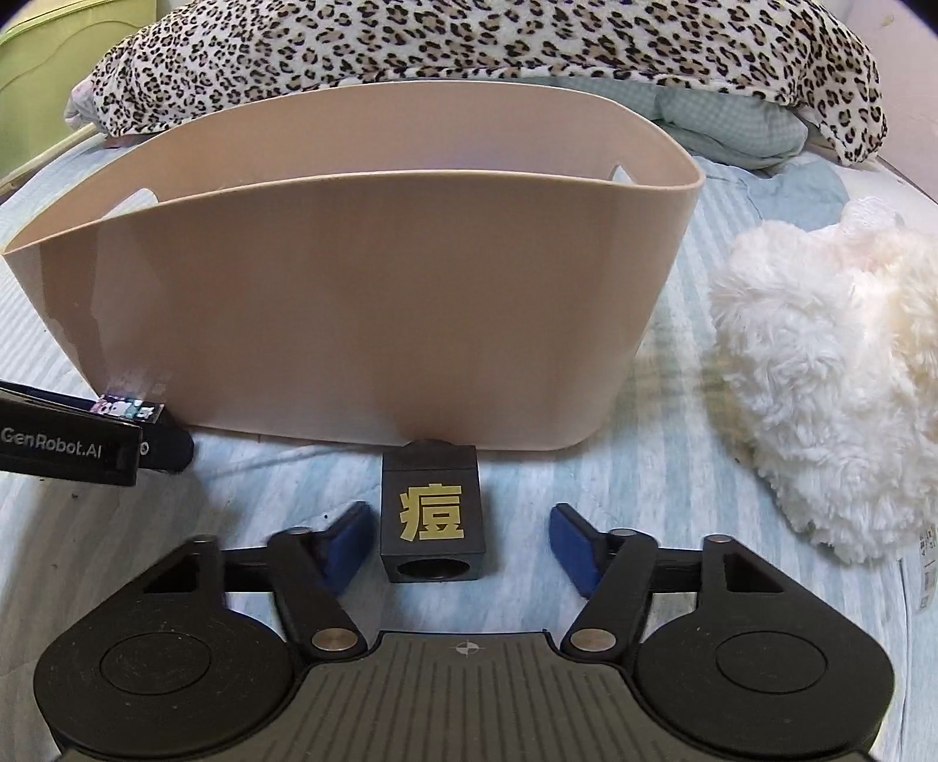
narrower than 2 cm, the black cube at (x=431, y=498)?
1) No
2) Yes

1

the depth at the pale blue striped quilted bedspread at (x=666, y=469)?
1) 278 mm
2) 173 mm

2

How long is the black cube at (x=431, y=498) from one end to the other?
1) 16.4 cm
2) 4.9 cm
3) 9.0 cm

2

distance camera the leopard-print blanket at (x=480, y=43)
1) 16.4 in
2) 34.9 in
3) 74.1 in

1

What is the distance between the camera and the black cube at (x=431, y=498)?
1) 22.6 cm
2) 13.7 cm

2

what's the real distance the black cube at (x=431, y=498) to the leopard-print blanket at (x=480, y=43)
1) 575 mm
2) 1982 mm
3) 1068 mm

1

